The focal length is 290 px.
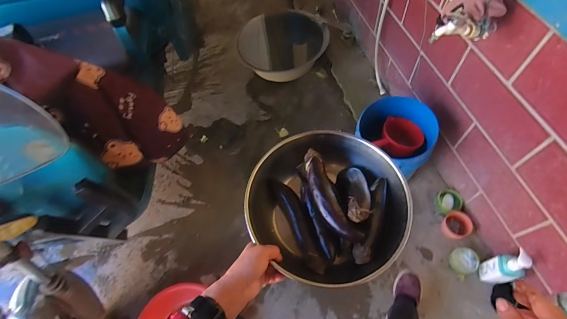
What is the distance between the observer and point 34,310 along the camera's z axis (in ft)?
3.07

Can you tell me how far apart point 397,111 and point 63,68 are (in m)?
1.18

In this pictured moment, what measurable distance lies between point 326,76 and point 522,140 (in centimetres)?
116.5

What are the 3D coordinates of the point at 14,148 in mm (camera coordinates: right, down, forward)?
(-713, -30, 778)

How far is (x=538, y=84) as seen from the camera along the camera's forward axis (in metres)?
0.84

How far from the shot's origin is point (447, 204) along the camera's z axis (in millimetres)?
1352

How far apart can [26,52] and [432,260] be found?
5.167ft

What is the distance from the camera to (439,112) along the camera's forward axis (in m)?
1.33

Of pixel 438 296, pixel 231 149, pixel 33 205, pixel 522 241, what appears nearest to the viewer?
pixel 33 205

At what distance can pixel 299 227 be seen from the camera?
58.2cm

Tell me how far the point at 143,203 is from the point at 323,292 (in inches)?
34.97

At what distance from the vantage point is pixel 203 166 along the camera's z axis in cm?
169.1

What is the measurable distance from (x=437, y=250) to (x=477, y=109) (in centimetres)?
62.6

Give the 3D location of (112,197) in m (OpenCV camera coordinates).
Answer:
(-0.528, 0.119, 0.908)

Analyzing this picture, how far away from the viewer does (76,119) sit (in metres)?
0.93

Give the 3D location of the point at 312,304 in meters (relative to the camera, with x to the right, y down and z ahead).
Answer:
(0.126, 0.632, 1.282)

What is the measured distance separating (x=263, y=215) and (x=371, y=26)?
1515 mm

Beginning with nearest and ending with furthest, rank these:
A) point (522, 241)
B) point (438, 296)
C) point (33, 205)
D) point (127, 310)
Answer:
point (33, 205), point (522, 241), point (438, 296), point (127, 310)

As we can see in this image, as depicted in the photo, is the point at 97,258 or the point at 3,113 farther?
the point at 97,258

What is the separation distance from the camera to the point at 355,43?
199.5 centimetres

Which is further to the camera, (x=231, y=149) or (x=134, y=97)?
(x=231, y=149)

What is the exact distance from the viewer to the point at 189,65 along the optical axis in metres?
2.10
